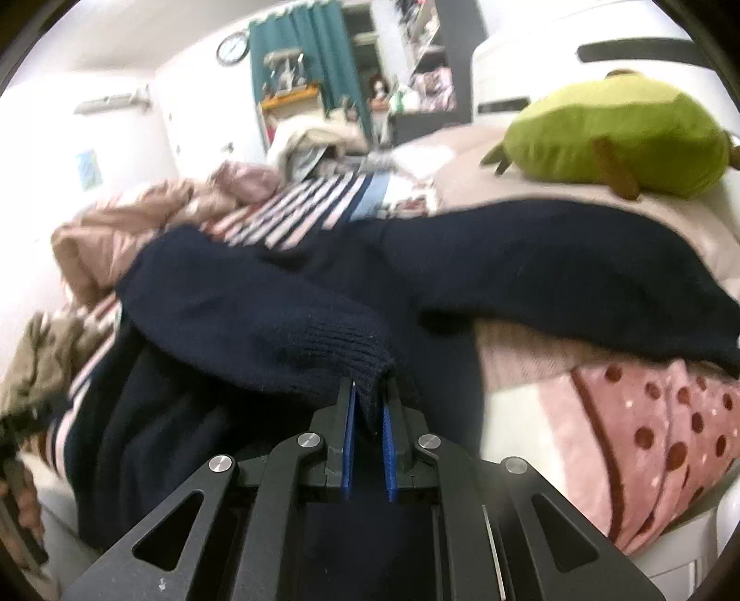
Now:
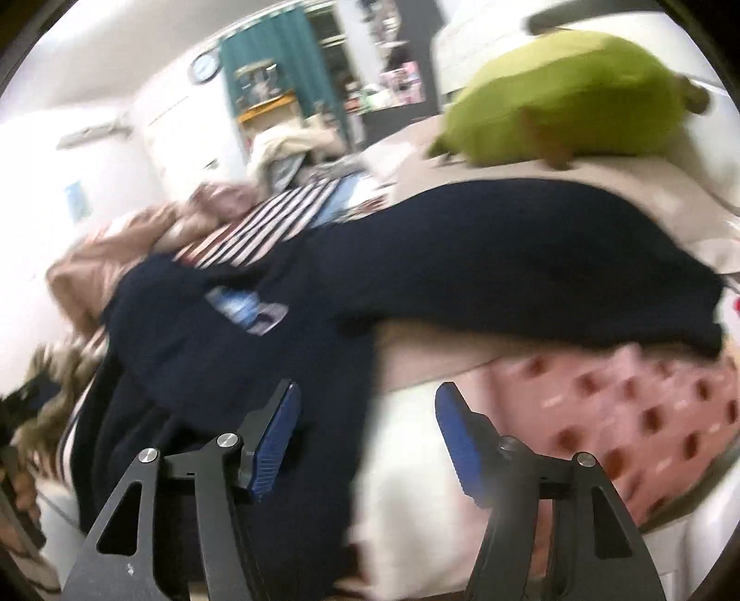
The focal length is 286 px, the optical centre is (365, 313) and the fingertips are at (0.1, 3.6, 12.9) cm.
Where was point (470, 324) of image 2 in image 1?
[565, 330]
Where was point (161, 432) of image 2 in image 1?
[203, 425]
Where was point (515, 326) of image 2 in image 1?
[600, 336]
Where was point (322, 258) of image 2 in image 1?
[385, 251]
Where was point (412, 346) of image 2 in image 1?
[505, 346]
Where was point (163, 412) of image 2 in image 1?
[203, 400]
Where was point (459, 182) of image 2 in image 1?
[545, 196]
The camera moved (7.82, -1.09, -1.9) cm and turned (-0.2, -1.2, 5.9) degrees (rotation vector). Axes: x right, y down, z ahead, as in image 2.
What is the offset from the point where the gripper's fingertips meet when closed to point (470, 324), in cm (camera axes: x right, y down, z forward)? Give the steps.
Match in image 1: (565, 330)
Lens distortion: too large to triangulate
Depth by eye: about 18.7 cm
Right of the camera: about 7.2 cm
Down from the camera: about 0.7 cm
From the fingertips = (right, down, depth) - fingertips = (7.2, 0.7, 18.7) - (0.1, 3.6, 12.9) = (7.1, -2.9, 5.8) cm
Is that point where the fingertips would close? no
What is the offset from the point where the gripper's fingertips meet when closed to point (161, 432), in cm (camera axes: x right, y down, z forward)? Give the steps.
Match in image 1: (203, 425)
Lens distortion: too large to triangulate
Depth by eye: about 20.3 cm
Right of the camera: about -19.4 cm
Down from the camera: about 11.2 cm
From the fingertips = (right, down, depth) - fingertips = (-19.4, 11.2, 20.3) - (0.1, 3.6, 12.9) = (-19.5, 7.6, 7.4) cm
Is that point where the fingertips would close? no
